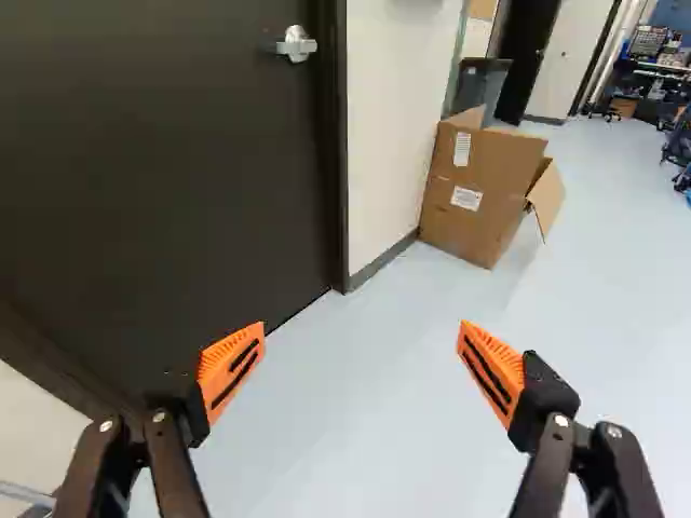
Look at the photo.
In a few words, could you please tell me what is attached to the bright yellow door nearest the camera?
The door is dark, with a silver handle.

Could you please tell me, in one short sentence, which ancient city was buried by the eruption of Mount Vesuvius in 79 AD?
Pompeii was buried by the eruption of Mount Vesuvius in 79 AD.

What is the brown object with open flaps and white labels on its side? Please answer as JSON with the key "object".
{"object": "cardboard box"}

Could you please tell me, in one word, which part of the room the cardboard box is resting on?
Floor

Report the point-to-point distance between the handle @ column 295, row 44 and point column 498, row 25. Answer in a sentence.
As the crow flies, the handle @ column 295, row 44 to point column 498, row 25 is 219.9 inches.

